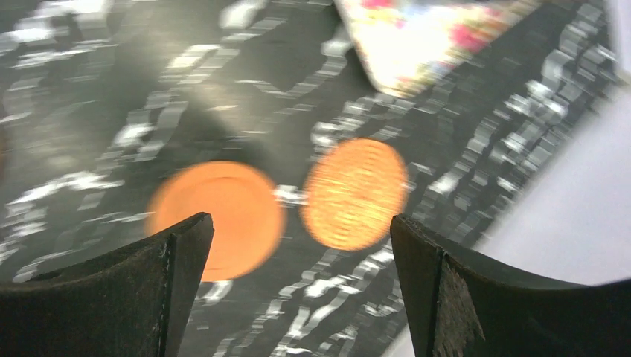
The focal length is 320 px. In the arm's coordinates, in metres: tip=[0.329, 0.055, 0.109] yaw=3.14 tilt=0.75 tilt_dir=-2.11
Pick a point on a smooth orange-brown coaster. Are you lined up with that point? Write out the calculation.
Smooth orange-brown coaster: pixel (224, 189)
Spot straight below the gripper: (248, 178)
Gap right in the image ≈ -0.018 m
Gap up in the image ≈ -0.005 m
Image right, in the arm's axes = (cos(yaw), sin(yaw)) = (cos(3.14), sin(3.14)) = (-1.000, 0.002)
Image up, in the arm's axes = (-sin(yaw), cos(yaw)) = (-0.002, -1.000)
Move = gap right * image right + gap up * image up = -0.018 * (-1.000, 0.002) + (-0.005) * (-0.002, -1.000) = (0.018, 0.005) m
Goal = tip + move = (0.329, 0.055) + (0.018, 0.005) = (0.347, 0.060) m
Distance to move = sqrt(0.018^2 + 0.005^2) = 0.019 m
Lined up (within 0.02 m)? 0.019 < 0.02, so yes
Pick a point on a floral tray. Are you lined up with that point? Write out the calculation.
Floral tray: pixel (417, 36)
Spot straight below the gripper: (248, 178)
Gap right in the image ≈ 0.143 m
Gap up in the image ≈ 0.103 m
Image right, in the arm's axes = (cos(yaw), sin(yaw)) = (cos(3.14), sin(3.14)) = (-1.000, 0.002)
Image up, in the arm's axes = (-sin(yaw), cos(yaw)) = (-0.002, -1.000)
Move = gap right * image right + gap up * image up = 0.143 * (-1.000, 0.002) + 0.103 * (-0.002, -1.000) = (-0.143, -0.103) m
Goal = tip + move = (0.329, 0.055) + (-0.143, -0.103) = (0.186, -0.048) m
Distance to move = sqrt((-0.143)^2 + (-0.103)^2) = 0.176 m
Lined up (within 0.02 m)? 0.176 >= 0.02, so no
